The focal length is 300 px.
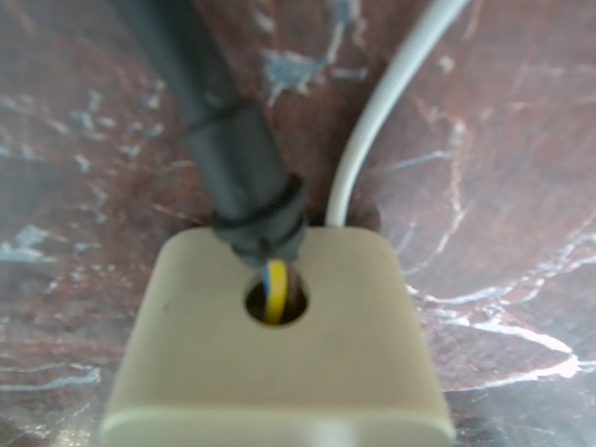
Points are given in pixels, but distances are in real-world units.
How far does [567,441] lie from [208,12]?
0.248 m

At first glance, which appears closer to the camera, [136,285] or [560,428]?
[136,285]

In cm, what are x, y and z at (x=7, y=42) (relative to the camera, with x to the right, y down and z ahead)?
(-3.6, -2.1, 3.4)

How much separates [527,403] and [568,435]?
0.066 metres

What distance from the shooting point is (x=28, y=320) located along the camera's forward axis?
2.65 inches

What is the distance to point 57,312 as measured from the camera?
0.067 m

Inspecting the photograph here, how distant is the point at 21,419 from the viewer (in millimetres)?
101

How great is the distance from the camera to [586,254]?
2.89 inches

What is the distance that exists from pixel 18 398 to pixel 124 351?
0.048 meters

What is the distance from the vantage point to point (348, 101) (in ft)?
0.146

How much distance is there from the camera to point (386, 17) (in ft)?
0.126

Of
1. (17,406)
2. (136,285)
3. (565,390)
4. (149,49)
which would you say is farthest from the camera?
(565,390)

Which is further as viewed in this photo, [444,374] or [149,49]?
[444,374]

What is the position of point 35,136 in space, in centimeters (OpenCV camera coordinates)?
(-3.9, -1.2, 4.1)

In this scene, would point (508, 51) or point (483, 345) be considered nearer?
point (508, 51)

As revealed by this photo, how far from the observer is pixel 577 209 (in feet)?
0.209

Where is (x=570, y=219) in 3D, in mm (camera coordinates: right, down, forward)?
(55, -1, 65)

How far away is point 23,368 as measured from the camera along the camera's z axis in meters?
0.080

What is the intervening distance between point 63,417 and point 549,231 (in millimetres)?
155

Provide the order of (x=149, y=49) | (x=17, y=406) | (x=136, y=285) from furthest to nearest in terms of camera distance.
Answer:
(x=17, y=406), (x=136, y=285), (x=149, y=49)

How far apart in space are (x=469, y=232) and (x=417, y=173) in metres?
0.021

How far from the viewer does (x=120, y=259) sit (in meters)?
0.058

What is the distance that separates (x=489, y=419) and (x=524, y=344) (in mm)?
65
